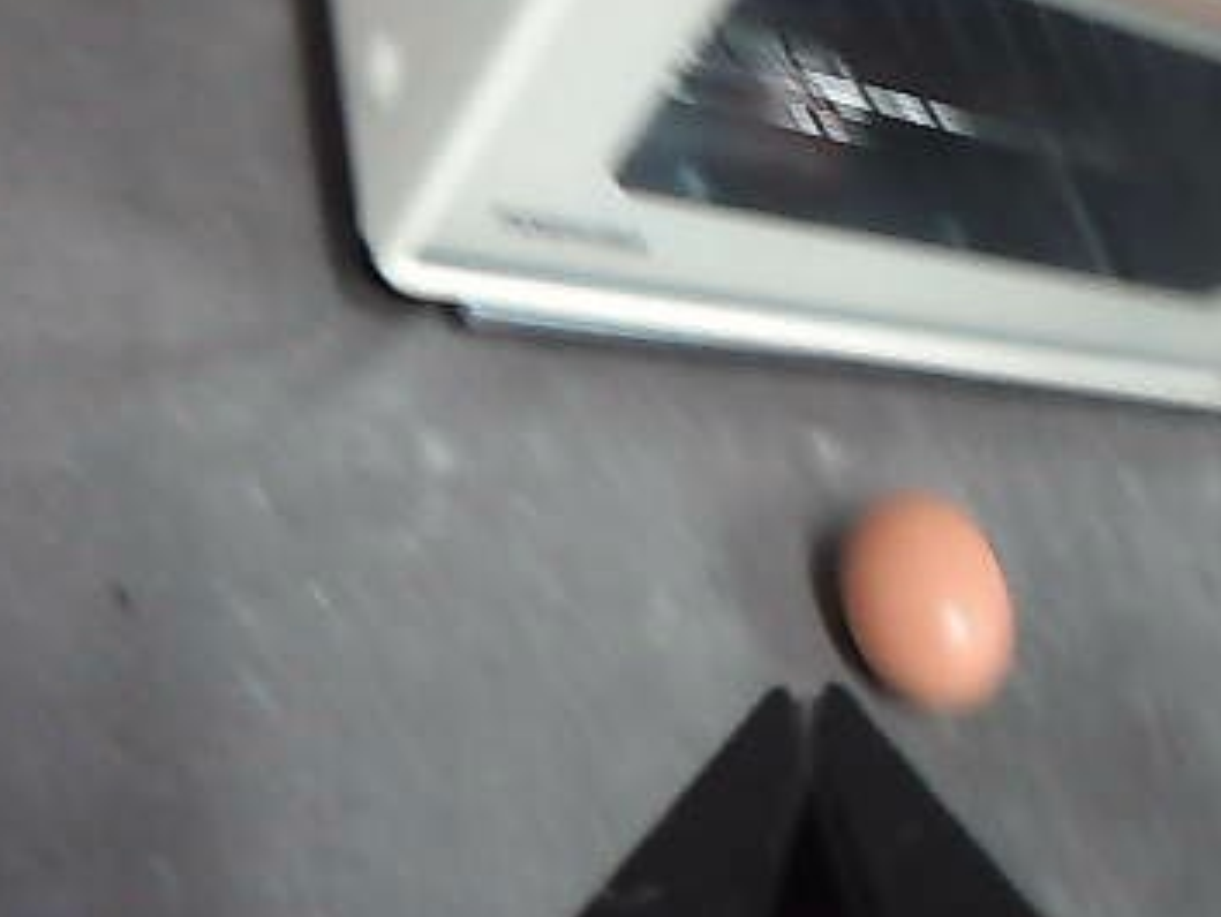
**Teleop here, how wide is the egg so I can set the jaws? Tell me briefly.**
Looks like 4.5 cm.

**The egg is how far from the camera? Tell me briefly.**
It's about 41.1 cm away.

